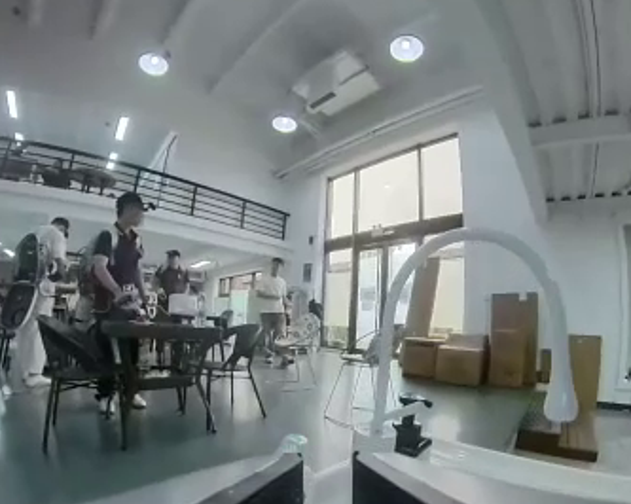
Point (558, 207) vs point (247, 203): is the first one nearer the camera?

yes

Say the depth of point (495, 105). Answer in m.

1.82 m

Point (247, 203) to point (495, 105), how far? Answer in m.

5.29 m

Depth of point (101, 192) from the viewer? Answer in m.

4.54 m

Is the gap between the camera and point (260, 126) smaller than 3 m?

no

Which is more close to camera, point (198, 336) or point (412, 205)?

point (198, 336)

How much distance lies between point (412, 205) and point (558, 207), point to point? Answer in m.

2.47 m

